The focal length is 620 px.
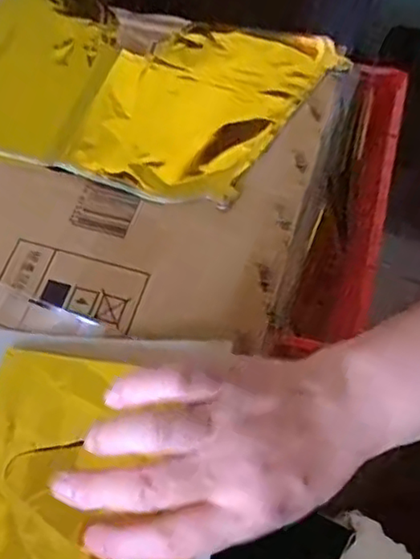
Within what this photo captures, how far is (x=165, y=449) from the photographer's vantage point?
0.239 meters

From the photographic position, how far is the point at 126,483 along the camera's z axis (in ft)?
0.799

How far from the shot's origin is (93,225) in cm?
41.9

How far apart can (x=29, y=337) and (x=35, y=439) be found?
0.070 metres

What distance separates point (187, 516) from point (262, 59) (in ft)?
1.219

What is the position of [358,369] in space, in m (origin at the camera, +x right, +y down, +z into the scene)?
(0.067, 0.041, 0.286)

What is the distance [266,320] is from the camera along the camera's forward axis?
0.391m

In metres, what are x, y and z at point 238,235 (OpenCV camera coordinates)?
(0.018, -0.027, 0.423)

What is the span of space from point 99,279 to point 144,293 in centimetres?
3.0

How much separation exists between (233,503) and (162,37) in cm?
41.6

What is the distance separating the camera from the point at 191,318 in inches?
15.08

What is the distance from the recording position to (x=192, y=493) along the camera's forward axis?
9.50 inches

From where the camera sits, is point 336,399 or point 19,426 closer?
point 336,399

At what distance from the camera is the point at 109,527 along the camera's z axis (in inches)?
10.03

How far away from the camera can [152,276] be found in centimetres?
39.7

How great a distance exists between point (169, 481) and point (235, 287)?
180 mm

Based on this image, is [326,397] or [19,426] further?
[19,426]

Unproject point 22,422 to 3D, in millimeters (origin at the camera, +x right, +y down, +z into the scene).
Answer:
(-100, 76, 318)

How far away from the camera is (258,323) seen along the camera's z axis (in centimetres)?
38.8

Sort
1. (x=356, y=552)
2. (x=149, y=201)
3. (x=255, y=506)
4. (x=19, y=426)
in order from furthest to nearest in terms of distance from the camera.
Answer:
(x=356, y=552)
(x=149, y=201)
(x=19, y=426)
(x=255, y=506)

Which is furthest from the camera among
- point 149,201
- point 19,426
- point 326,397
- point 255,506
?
point 149,201

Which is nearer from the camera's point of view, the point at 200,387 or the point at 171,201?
the point at 200,387

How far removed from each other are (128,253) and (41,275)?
58 millimetres
